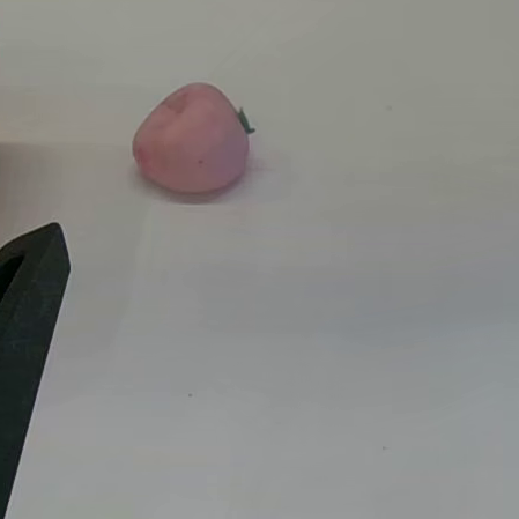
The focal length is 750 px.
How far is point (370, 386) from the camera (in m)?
0.317
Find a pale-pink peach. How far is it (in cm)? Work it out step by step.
Position in the image: (191, 141)
Edges: (145, 176), (237, 114)
Apparent size = √((237 - 145)² + (176 - 114)²) = 111 px
True size ≈ 6.2 cm
Distance from the camera = focal length · true size / apparent size = 750 · 6.2 / 111 = 41.9 cm
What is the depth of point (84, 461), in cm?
29.0
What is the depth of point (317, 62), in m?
0.532
